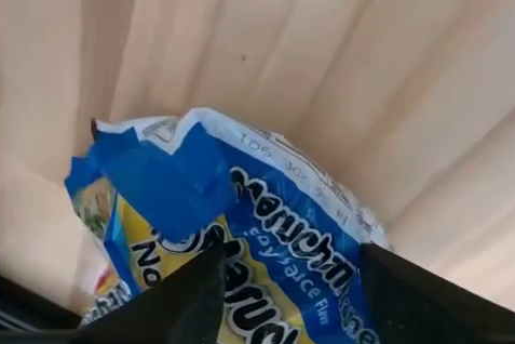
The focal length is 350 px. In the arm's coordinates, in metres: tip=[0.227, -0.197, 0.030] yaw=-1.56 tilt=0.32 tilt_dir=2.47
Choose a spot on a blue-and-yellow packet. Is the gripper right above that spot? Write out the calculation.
Blue-and-yellow packet: at (244, 269)
Spot straight below the gripper: (297, 257)
Offset right in the image ≈ -0.014 m
Offset up in the image ≈ 0.002 m
Image right, in the arm's axes = (cos(yaw), sin(yaw)) = (cos(-1.56), sin(-1.56)) = (0.011, -1.000)
Image up, in the arm's axes = (-sin(yaw), cos(yaw)) = (1.000, 0.011)
Move = offset right × image right + offset up × image up = -0.014 × (0.011, -1.000) + 0.002 × (1.000, 0.011) = (0.002, 0.014) m
Target = tip + move = (0.227, -0.197) + (0.002, 0.014) = (0.229, -0.183) m
Distance to move = √(0.002² + 0.014²) = 0.014 m
Lined up (within 0.02 m)? 0.014 < 0.02, so yes
